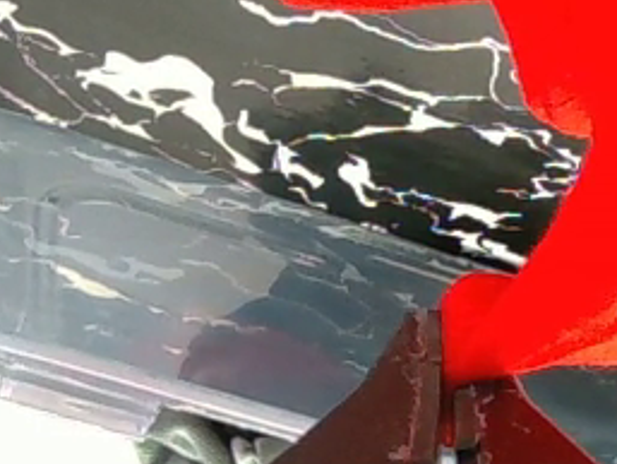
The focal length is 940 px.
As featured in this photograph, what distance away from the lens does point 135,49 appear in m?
0.266

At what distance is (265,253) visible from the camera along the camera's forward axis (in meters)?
0.288

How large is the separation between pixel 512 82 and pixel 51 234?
0.133 m

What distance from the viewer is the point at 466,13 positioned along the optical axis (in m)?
0.226

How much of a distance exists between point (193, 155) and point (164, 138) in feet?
0.033

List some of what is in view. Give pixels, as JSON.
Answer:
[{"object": "clear bin", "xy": [54, 258]}]

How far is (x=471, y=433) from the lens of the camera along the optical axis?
0.308 feet

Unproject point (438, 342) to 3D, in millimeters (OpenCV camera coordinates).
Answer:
(18, 15, 127)

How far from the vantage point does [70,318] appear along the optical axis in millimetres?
249

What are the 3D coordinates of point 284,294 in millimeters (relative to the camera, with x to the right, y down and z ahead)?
(-6, 18, 274)

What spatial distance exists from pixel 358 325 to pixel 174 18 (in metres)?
0.098

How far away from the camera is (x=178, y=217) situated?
11.46 inches

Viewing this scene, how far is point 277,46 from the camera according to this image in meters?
0.252

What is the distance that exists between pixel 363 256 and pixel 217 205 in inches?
1.89

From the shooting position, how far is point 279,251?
0.953 feet
